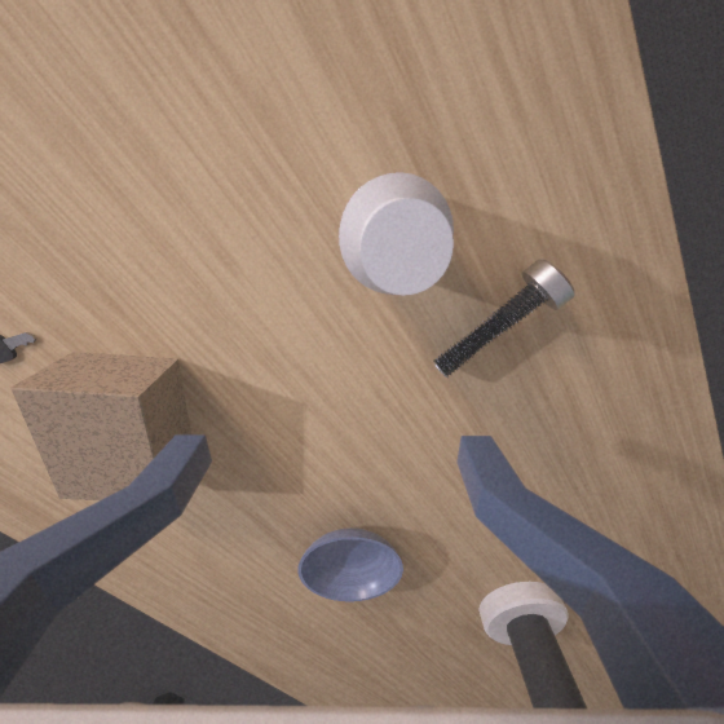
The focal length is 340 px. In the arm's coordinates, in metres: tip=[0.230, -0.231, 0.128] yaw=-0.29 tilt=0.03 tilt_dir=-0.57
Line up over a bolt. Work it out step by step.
Bolt: at (537, 291)
Going straight down, the gripper lands at: (344, 320)
Error right in the picture ~ 0.114 m
Error up in the picture ~ 0.024 m
Picture right, in the arm's axes = (cos(yaw), sin(yaw)) = (cos(-0.29), sin(-0.29)) = (0.958, -0.286)
Picture up, in the arm's axes = (-sin(yaw), cos(yaw)) = (0.286, 0.958)
Move = error right * picture right + error up * picture up = 0.114 * (0.958, -0.286) + 0.024 * (0.286, 0.958) = (0.116, -0.010) m
Goal = tip + move = (0.230, -0.231) + (0.116, -0.010) = (0.346, -0.241) m
Length of the move = sqrt(0.116**2 + (-0.010)**2) = 0.116 m
Lined up before moving (within 0.02 m)? 0.116 >= 0.02, so no
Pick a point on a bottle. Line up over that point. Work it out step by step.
Bottle: at (397, 234)
Going straight down, the gripper lands at: (344, 320)
Error right in the picture ~ 0.022 m
Error up in the picture ~ 0.064 m
Picture right, in the arm's axes = (cos(yaw), sin(yaw)) = (cos(-0.29), sin(-0.29)) = (0.958, -0.286)
Picture up, in the arm's axes = (-sin(yaw), cos(yaw)) = (0.286, 0.958)
Move = error right * picture right + error up * picture up = 0.022 * (0.958, -0.286) + 0.064 * (0.286, 0.958) = (0.039, 0.055) m
Goal = tip + move = (0.230, -0.231) + (0.039, 0.055) = (0.269, -0.176) m
Length of the move = sqrt(0.039**2 + 0.055**2) = 0.067 m
Lined up before moving (within 0.02 m)? 0.067 >= 0.02, so no
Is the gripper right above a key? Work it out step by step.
Key: at (12, 344)
Going straight down, the gripper lands at: (344, 320)
Error right in the picture ~ -0.221 m
Error up in the picture ~ -0.013 m
Picture right, in the arm's axes = (cos(yaw), sin(yaw)) = (cos(-0.29), sin(-0.29)) = (0.958, -0.286)
Picture up, in the arm's axes = (-sin(yaw), cos(yaw)) = (0.286, 0.958)
Move = error right * picture right + error up * picture up = -0.221 * (0.958, -0.286) + (-0.013) * (0.286, 0.958) = (-0.215, 0.051) m
Goal = tip + move = (0.230, -0.231) + (-0.215, 0.051) = (0.015, -0.180) m
Length of the move = sqrt((-0.215)**2 + 0.051**2) = 0.221 m
Lined up (within 0.02 m)? 0.221 >= 0.02, so no
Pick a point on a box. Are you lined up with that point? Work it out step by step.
Box: at (102, 418)
Going straight down, the gripper lands at: (344, 320)
Error right in the picture ~ -0.141 m
Error up in the picture ~ -0.041 m
Picture right, in the arm's axes = (cos(yaw), sin(yaw)) = (cos(-0.29), sin(-0.29)) = (0.958, -0.286)
Picture up, in the arm's axes = (-sin(yaw), cos(yaw)) = (0.286, 0.958)
Move = error right * picture right + error up * picture up = -0.141 * (0.958, -0.286) + (-0.041) * (0.286, 0.958) = (-0.147, 0.001) m
Goal = tip + move = (0.230, -0.231) + (-0.147, 0.001) = (0.083, -0.230) m
Length of the move = sqrt((-0.147)**2 + 0.001**2) = 0.147 m
Lined up (within 0.02 m)? 0.147 >= 0.02, so no
